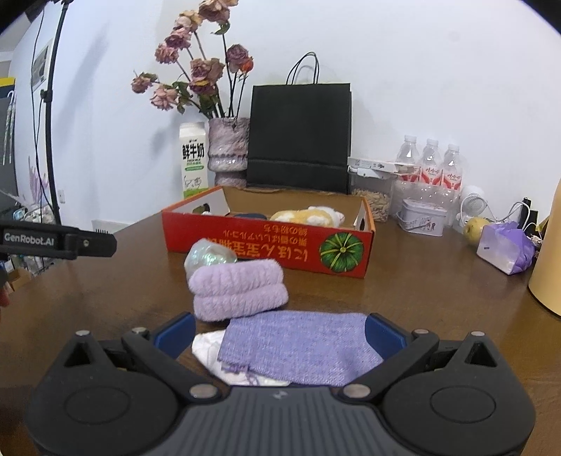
With the camera as the reference point, is the tin at (x=423, y=217) closer or farther than the flat purple cloth at (x=302, y=346)?

farther

Which way must the tin at (x=423, y=217) move to reach the yellow plush toy, left or right?

left

The red cardboard box at (x=267, y=242) stays put; if you carried the purple packet there, would you move it right or left across the image?

left

To bring the flat purple cloth at (x=302, y=346) to the purple packet, is the motion to the right or to the left in the image?

right

Does the rolled lilac towel at (x=238, y=293) have a width larger than 7 cm?

no

What vertical direction in the picture is the tin at (x=423, y=217) from the flat purple cloth at (x=302, y=346), up or down?

up

